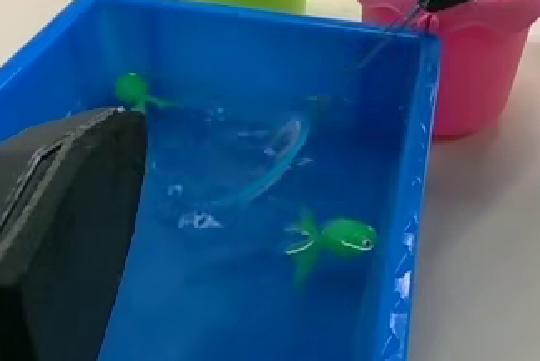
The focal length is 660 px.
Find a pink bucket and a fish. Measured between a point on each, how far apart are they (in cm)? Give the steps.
Pink bucket: pixel (482, 32), depth ≈ 31.2 cm
Fish: pixel (346, 237), depth ≈ 28.4 cm
Offset across the image ≈ 11.2 cm
Depth offset = 31.2 - 28.4 = 2.8 cm
Distance = sqrt(offset across the image^2 + depth offset^2) = sqrt(11.2^2 + 2.8^2) = 11.5 cm
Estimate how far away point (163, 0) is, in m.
0.333
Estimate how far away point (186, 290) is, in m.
0.264
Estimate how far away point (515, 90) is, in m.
0.424
